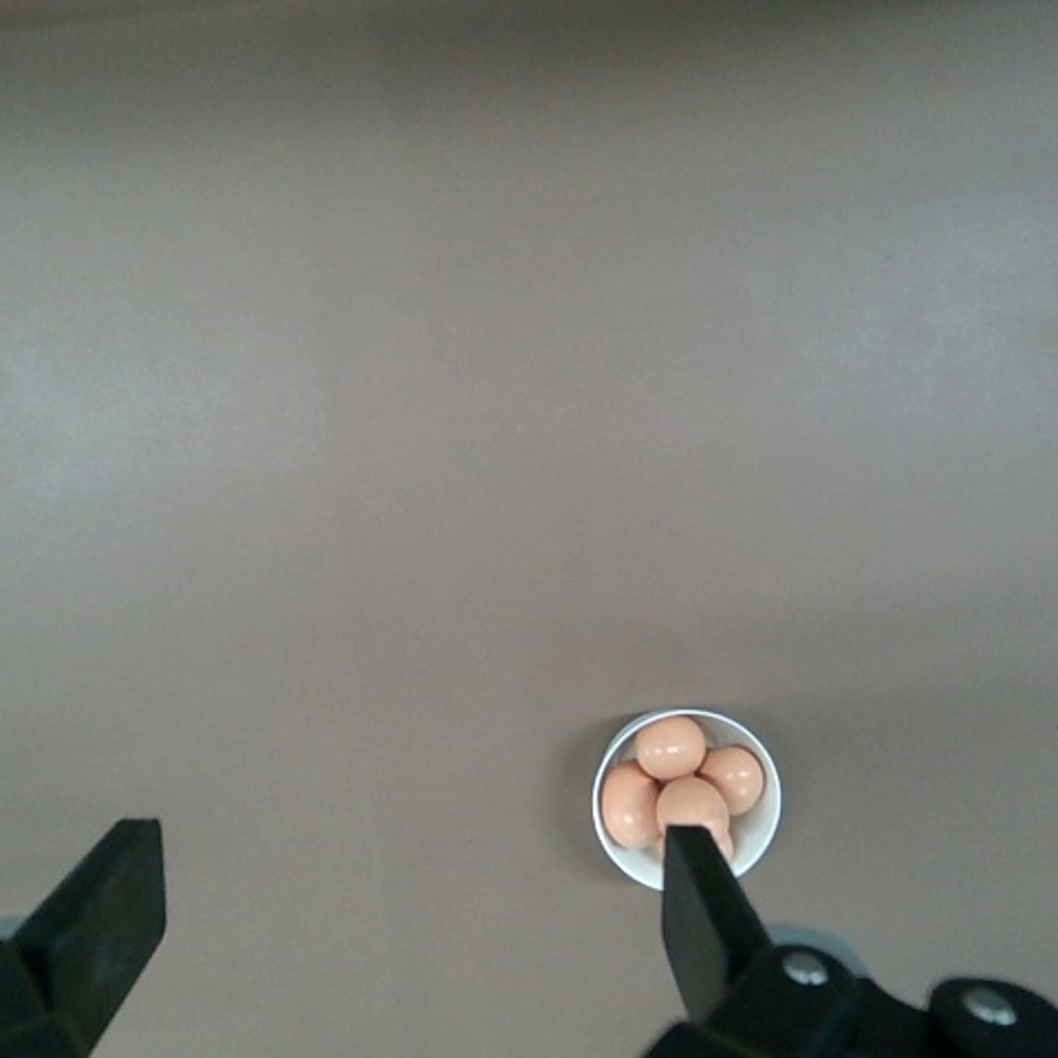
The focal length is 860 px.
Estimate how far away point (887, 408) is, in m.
0.556
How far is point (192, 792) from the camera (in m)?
0.579
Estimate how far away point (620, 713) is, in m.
0.572
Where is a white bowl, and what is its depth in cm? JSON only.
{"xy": [752, 827], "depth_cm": 53.7}
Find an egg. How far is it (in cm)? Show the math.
Pixel: (671, 748)
Edge pixels: (635, 748), (706, 748)
Apparent span = 706 - 635 = 71 px
Physical span ≈ 4.4 cm
Distance from the camera = focal length * physical span / apparent span = 860 * 4.4 / 71 = 53.3 cm
